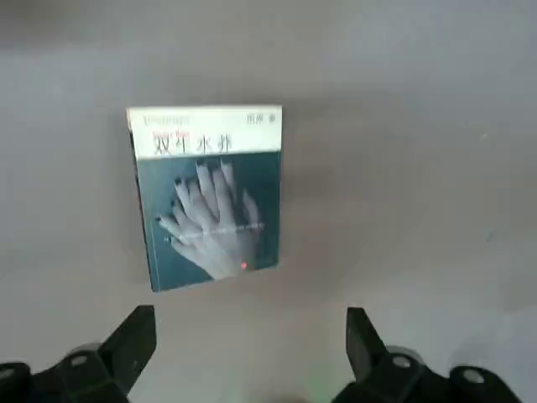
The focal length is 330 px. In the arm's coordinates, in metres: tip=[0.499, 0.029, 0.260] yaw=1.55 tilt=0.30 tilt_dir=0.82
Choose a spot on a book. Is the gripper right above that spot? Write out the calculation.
Book: at (207, 161)
Going straight down, the gripper lands at: (219, 185)
Offset right in the picture ≈ -0.011 m
Offset up in the picture ≈ 0.029 m
Picture right, in the arm's axes = (cos(yaw), sin(yaw)) = (cos(1.55), sin(1.55)) = (0.021, 1.000)
Picture up, in the arm's axes = (-sin(yaw), cos(yaw)) = (-1.000, 0.021)
Move = offset right · picture right + offset up · picture up = -0.011 · (0.021, 1.000) + 0.029 · (-1.000, 0.021) = (-0.029, -0.010) m
Target = tip + move = (0.499, 0.029) + (-0.029, -0.010) = (0.470, 0.019) m
Distance to move = √((-0.029)² + (-0.010)²) = 0.031 m
Lined up (within 0.02 m)? 0.031 ≥ 0.02, so no
